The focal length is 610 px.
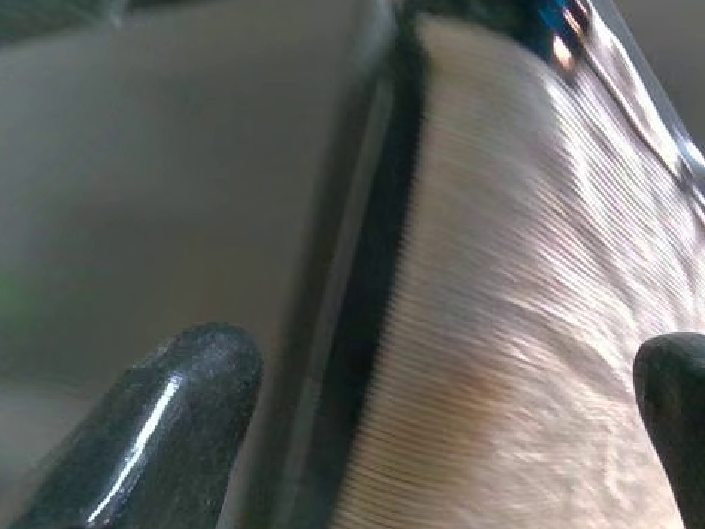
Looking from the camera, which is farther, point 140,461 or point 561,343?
point 561,343

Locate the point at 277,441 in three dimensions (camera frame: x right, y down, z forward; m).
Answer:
(-0.018, 0.043, 0.147)

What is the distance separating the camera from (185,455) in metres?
0.07

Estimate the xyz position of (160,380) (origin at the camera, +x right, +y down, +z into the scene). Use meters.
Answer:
(-0.024, 0.014, 0.076)

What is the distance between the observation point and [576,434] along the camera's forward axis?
5.88 inches

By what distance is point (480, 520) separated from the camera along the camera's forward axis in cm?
13.1

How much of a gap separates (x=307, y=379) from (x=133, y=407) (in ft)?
0.25

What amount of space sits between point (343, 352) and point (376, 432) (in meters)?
0.02

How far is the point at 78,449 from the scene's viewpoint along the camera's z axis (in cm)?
6.7

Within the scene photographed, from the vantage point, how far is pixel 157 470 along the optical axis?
0.07m

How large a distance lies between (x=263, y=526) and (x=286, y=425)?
25 mm

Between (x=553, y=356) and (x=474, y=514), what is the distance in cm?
4.0

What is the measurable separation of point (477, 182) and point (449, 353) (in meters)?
0.04

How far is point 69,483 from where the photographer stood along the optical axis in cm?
6.2

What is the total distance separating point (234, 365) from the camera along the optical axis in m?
0.09

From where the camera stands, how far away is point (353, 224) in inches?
5.78

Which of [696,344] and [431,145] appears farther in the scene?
[431,145]

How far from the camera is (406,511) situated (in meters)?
0.13

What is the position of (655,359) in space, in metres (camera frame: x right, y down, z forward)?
(0.046, 0.015, 0.089)

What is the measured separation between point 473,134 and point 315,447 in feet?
0.27
